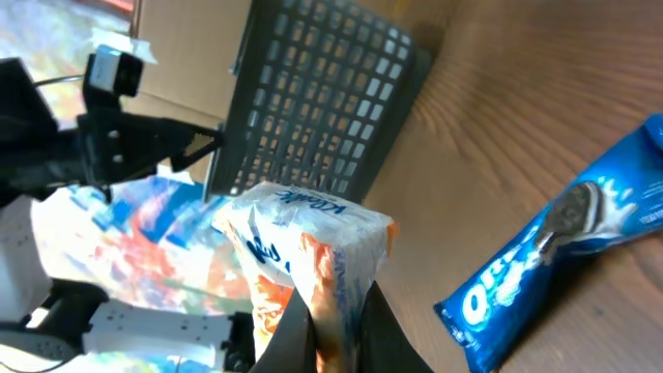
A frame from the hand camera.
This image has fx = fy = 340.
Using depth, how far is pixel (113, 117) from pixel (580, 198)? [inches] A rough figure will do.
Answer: 14 in
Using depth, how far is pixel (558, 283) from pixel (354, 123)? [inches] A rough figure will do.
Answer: 15 in
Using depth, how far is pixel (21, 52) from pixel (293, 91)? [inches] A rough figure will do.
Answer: 34 in
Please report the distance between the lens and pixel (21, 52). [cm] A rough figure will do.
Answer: 88 cm
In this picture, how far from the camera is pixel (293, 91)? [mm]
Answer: 511 mm
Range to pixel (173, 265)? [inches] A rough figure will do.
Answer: 49 in
